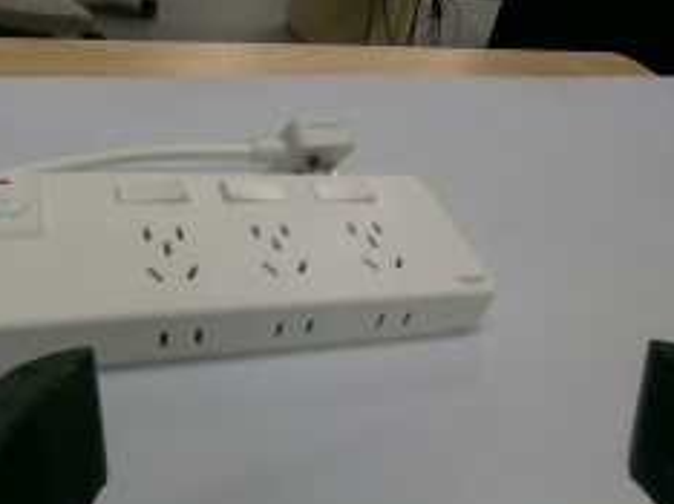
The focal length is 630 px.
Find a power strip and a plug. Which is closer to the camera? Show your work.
Power strip: at (142, 266), depth ≈ 23.1 cm
Plug: at (312, 145), depth ≈ 30.6 cm
Depths: 23.1 < 30.6
Closer: power strip
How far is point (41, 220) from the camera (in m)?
0.235
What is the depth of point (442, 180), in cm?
37.3
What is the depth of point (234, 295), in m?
0.231
